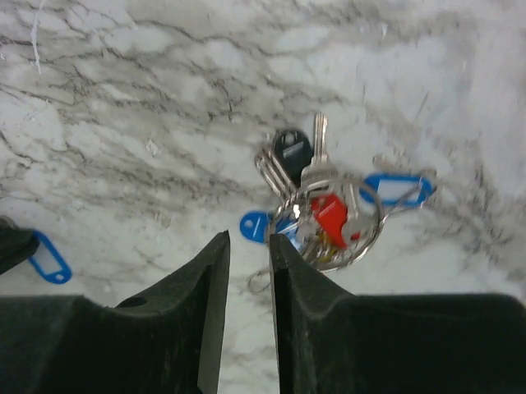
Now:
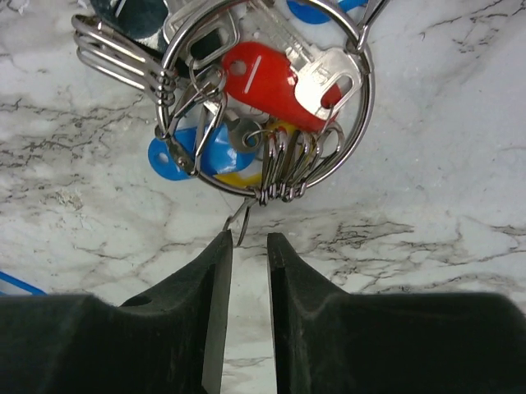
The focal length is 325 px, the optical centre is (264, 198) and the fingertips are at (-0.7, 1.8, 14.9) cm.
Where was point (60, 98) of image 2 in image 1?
[214, 166]
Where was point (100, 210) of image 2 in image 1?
[178, 234]
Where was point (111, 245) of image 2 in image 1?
[163, 258]
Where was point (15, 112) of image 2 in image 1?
[178, 158]
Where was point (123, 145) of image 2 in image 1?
[229, 206]
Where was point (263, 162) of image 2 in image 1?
[309, 253]
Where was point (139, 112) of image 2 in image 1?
[254, 195]
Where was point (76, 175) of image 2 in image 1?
[183, 207]
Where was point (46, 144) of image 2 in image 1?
[180, 182]
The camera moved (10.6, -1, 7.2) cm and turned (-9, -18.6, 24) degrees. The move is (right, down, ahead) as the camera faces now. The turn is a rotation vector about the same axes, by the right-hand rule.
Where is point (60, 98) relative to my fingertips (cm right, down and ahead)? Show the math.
Match in image 1: (214, 166)
Lens distortion: small
With the camera's turn undone = (214, 166) rotated by (9, 18.6, -24) degrees = (298, 116)
Shift in x = 298 - 60 = 238 px
Pixels from centre = 298 - 264 = 34 px
Depth = (focal length * move right - pixels from centre * move ahead) / shift = (325 * 10.6 - 34 * 7.2) / 238 = (3445 - 244.8) / 238 = 3200.2 / 238 = 13.4 cm
Right of the camera = (x - centre x) * depth / focal length = (60 - 264) * 13.4 / 325 = -8.4 cm
Down from the camera = (y - centre y) * depth / focal length = (98 - 198) * 13.4 / 325 = -4.1 cm
From the fingertips = (right, down, depth) - fingertips = (-8.4, -4.1, 13.4) - (-0.7, 1.8, 14.9) = (-7.7, -5.9, -1.5) cm
If I closed now, would that point be between the fingertips? no
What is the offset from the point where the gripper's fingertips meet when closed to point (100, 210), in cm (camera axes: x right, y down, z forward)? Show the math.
Match in image 1: (178, 234)
Lens distortion: small
With the camera's turn undone = (178, 234) rotated by (9, 18.6, -24) degrees = (294, 193)
Shift in x = 294 - 100 = 194 px
Pixels from centre = 294 - 264 = 30 px
Depth = (focal length * move right - pixels from centre * move ahead) / shift = (325 * 10.6 - 30 * 7.2) / 194 = (3445 - 216) / 194 = 3229 / 194 = 16.6 cm
Right of the camera = (x - centre x) * depth / focal length = (100 - 264) * 16.6 / 325 = -8.4 cm
Down from the camera = (y - centre y) * depth / focal length = (210 - 198) * 16.6 / 325 = 0.6 cm
From the fingertips = (right, down, depth) - fingertips = (-8.4, 0.6, 16.6) - (-0.7, 1.8, 14.9) = (-7.7, -1.2, 1.7) cm
If I closed now, would that point be between the fingertips? no
